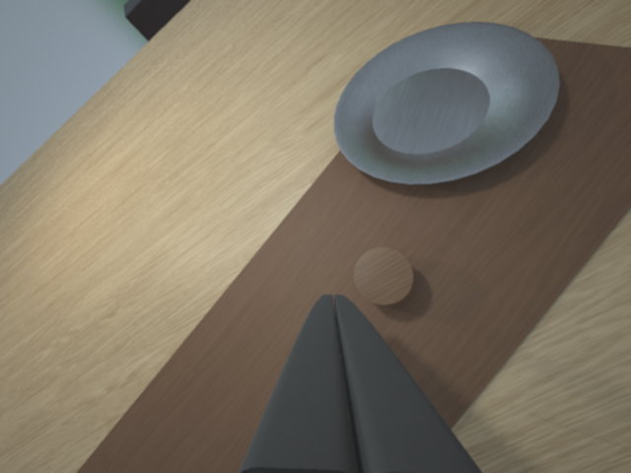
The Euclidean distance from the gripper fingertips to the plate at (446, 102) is 0.204m.
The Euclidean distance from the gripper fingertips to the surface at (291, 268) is 0.084m.
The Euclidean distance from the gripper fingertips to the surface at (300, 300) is 0.070m.
